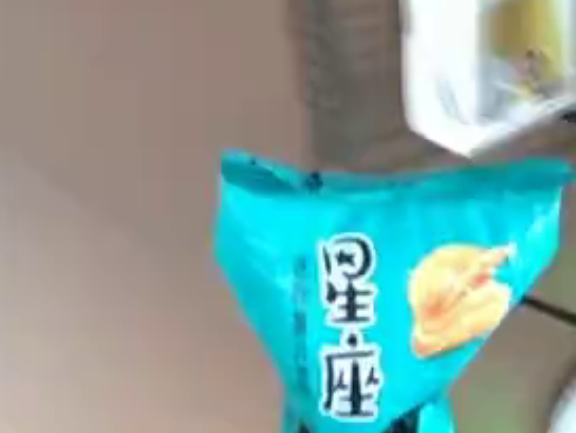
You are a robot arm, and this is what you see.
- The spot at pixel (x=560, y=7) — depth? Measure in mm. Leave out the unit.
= 428
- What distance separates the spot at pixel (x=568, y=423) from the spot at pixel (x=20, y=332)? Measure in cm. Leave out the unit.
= 42.0
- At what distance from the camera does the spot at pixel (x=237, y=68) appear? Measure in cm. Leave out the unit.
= 41.7
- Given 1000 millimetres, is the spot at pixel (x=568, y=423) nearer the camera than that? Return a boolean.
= True
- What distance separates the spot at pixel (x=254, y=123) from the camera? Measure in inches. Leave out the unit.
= 17.0
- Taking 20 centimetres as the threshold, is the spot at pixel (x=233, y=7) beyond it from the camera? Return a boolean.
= True
